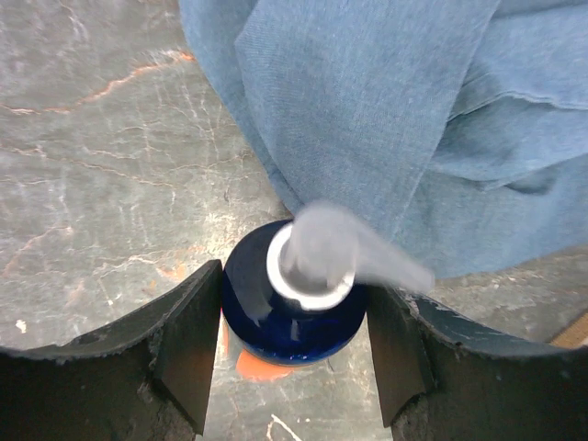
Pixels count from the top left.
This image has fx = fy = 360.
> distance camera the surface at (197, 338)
10.3 centimetres
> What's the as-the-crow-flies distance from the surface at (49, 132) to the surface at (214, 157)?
11.5 centimetres
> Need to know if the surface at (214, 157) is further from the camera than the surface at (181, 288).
Yes
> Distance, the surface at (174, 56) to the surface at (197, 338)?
20.2 centimetres
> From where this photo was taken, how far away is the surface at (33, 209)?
25.2 centimetres
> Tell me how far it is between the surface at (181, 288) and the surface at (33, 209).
21.1 centimetres
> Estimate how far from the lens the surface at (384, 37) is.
17.4 centimetres
